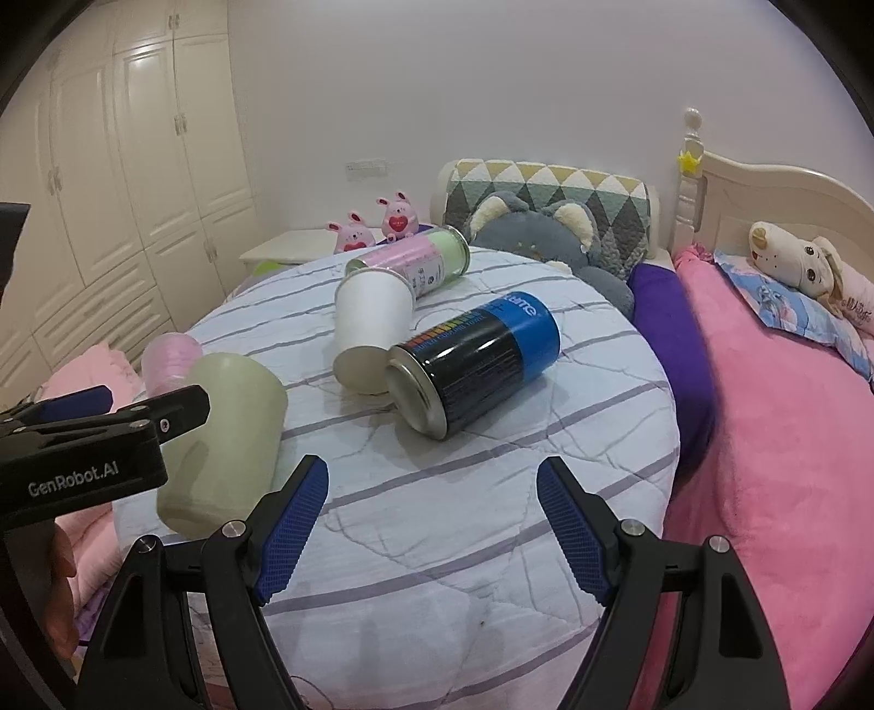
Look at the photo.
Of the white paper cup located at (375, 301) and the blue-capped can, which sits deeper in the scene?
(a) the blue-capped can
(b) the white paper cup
(b)
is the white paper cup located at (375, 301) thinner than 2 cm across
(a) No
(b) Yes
(a)
